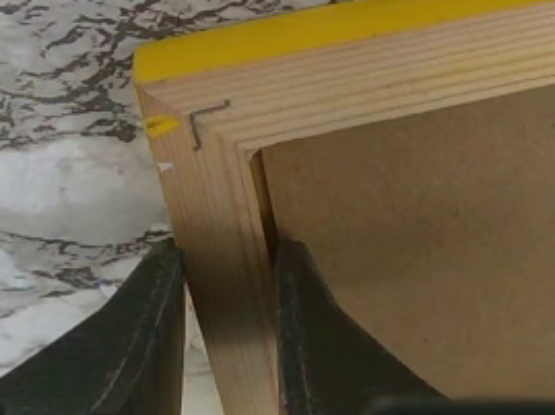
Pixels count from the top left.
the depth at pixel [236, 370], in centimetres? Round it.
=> 16
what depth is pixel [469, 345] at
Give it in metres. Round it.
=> 0.17
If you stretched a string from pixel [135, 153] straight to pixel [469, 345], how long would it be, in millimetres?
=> 78
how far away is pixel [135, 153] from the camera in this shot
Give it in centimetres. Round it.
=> 15
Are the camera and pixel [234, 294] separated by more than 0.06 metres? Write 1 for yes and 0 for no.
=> 1
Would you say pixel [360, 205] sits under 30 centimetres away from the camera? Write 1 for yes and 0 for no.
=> 1
